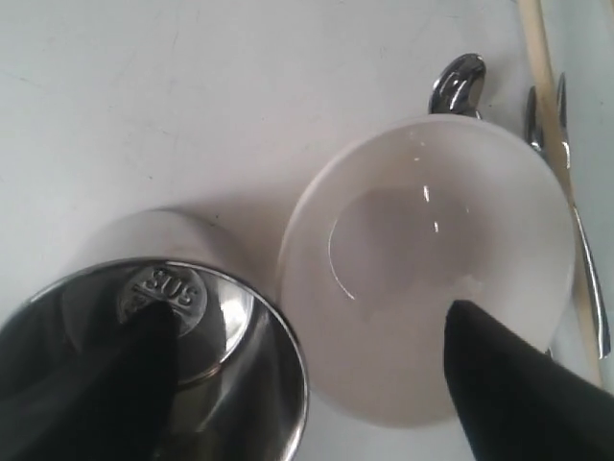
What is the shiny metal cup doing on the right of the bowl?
It's actually on the left of the bowl.

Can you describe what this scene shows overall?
A white bowl and a cup with a shiny metal interior sit side by side on a pale surface. Metal utensils and a thin, light wooden stick lie behind and beside the bowl. Two dark, blurry gripper fingers reach in from the bottom of the view.

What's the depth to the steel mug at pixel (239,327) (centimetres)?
20.5

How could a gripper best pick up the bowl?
Pinch it gently by the rim.

